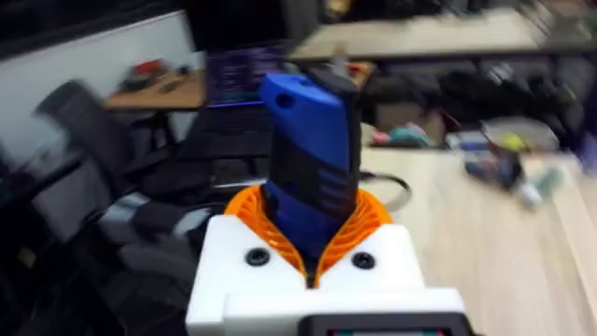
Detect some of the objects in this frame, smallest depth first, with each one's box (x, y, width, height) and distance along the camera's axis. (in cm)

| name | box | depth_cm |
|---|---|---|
| wooden desk | [362, 149, 235, 187] | 53.9 |
| laptop | [178, 42, 107, 118] | 115.0 |
| black office chair | [37, 80, 176, 125] | 173.4 |
| wooden desk | [104, 70, 101, 41] | 189.9 |
| wooden desk | [288, 8, 260, 55] | 211.2 |

